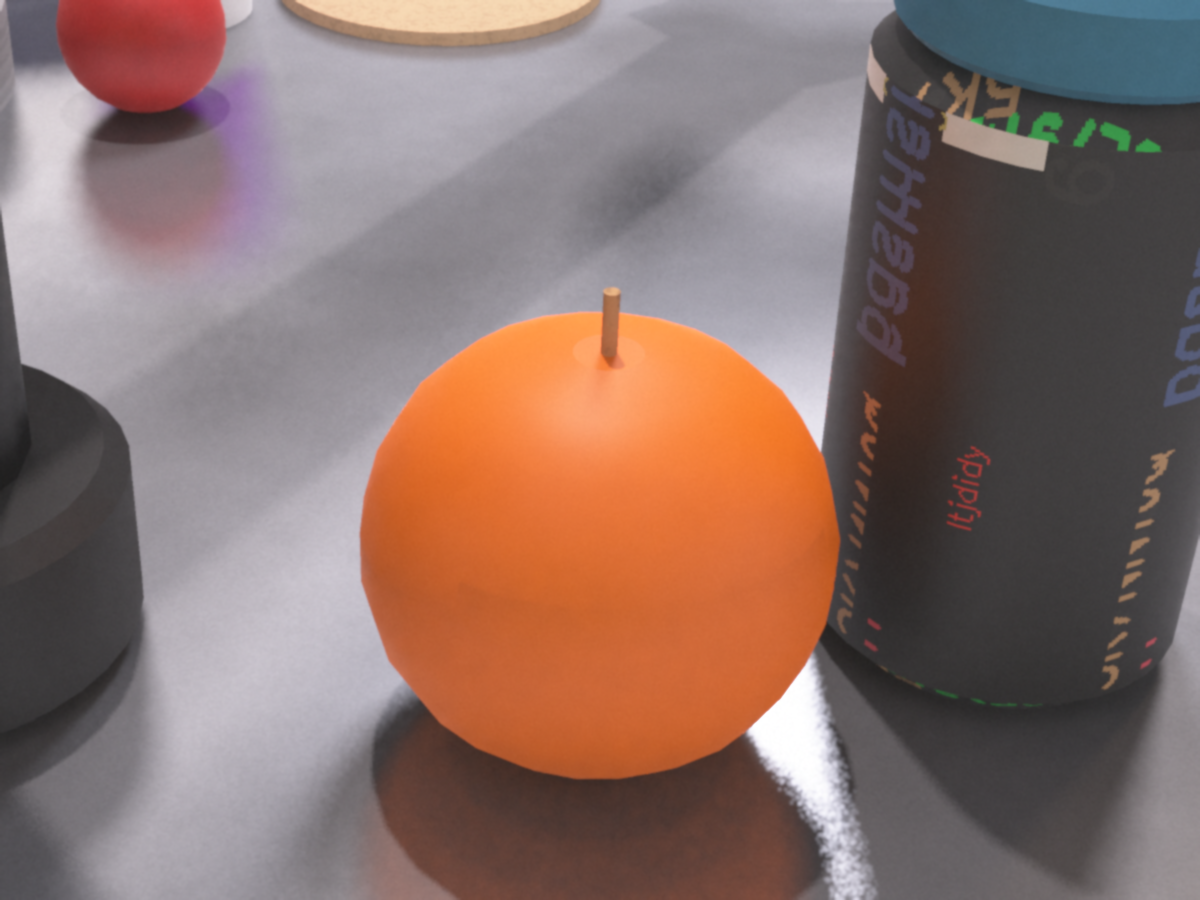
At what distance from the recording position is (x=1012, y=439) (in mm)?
304

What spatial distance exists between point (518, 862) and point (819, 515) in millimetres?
69

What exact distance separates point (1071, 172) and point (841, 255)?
0.646 feet

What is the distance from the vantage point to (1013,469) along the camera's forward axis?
0.31 m

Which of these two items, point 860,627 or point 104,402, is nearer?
point 860,627

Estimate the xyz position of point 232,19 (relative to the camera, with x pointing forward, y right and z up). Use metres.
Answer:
(0.581, -0.106, 0.124)

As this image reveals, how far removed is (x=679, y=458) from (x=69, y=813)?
0.11 m

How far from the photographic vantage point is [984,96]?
11.17 inches

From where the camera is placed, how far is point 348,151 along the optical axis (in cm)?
51.3

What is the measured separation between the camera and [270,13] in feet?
1.94

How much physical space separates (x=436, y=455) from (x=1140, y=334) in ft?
0.34

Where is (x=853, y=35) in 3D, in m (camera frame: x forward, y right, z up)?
(0.596, 0.075, 0.123)

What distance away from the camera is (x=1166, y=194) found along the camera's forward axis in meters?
0.28

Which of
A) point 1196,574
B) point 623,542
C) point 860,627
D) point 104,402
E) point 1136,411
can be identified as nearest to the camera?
point 623,542

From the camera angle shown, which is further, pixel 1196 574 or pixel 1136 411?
pixel 1196 574

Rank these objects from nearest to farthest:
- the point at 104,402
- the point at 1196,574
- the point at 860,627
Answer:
the point at 860,627 → the point at 1196,574 → the point at 104,402

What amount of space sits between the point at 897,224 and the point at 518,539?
0.247 ft

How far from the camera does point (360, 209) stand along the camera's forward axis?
48.6cm

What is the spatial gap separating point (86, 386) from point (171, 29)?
0.421 ft

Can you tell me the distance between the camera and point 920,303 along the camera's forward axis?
0.30 m

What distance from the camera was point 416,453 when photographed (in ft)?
0.96

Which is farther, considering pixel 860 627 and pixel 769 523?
pixel 860 627

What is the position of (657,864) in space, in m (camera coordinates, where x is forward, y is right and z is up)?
(0.305, 0.009, -0.063)
